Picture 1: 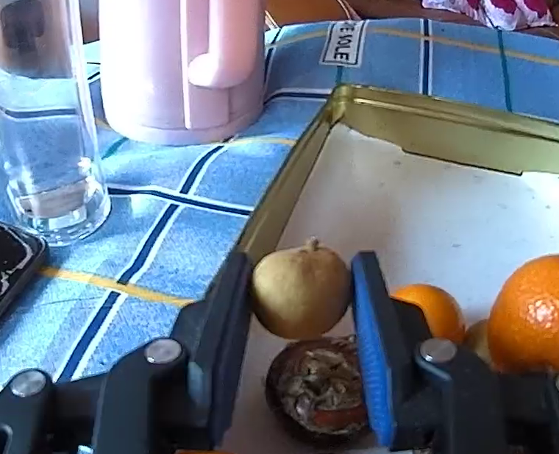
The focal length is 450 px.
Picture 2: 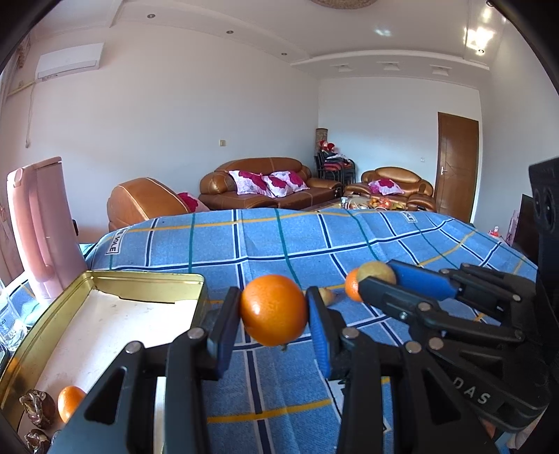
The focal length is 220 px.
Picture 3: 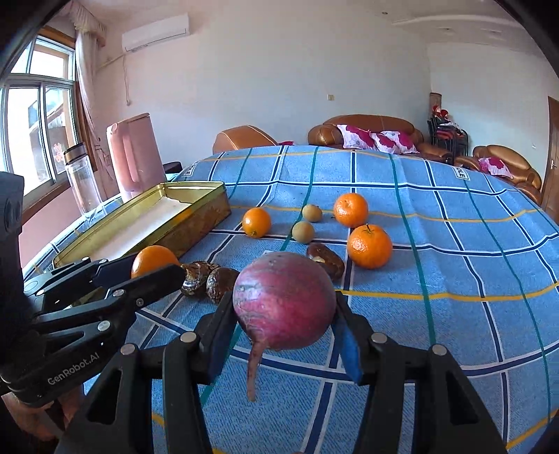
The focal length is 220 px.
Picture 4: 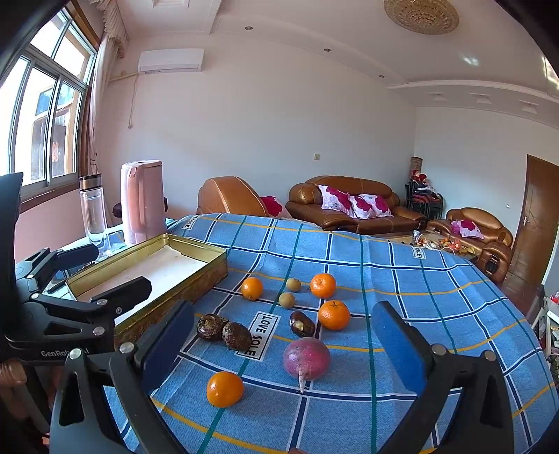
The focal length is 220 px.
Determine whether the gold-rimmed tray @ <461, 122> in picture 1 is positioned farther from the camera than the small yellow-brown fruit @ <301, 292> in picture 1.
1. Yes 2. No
1
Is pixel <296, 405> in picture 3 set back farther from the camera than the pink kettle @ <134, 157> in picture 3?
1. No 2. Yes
1
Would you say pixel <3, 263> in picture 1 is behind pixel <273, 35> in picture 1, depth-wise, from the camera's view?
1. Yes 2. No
2
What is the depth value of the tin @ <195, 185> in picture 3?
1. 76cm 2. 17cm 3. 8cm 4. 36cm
4
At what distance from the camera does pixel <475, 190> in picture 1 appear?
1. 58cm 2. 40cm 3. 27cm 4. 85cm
3
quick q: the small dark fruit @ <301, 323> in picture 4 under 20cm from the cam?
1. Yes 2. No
2
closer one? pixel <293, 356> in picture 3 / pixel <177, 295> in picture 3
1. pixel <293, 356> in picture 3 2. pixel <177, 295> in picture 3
1
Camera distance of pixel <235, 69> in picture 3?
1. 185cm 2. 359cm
1
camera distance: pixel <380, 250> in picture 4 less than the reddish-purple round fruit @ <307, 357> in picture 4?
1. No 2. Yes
1
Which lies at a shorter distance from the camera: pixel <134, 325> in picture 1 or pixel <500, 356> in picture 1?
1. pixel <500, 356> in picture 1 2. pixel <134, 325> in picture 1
1
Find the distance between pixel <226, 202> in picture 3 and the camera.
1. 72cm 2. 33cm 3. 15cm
2
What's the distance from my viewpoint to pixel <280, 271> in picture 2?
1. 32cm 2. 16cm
1
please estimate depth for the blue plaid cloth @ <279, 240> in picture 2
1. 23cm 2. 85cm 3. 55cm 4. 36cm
4
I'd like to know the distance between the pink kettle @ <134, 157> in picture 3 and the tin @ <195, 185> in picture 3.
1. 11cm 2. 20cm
2
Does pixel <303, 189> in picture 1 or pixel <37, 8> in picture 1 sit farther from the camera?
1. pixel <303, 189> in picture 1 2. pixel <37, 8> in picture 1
1
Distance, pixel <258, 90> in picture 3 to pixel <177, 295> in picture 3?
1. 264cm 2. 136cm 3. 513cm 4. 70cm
1
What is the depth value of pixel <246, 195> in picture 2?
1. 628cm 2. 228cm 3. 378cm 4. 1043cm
2
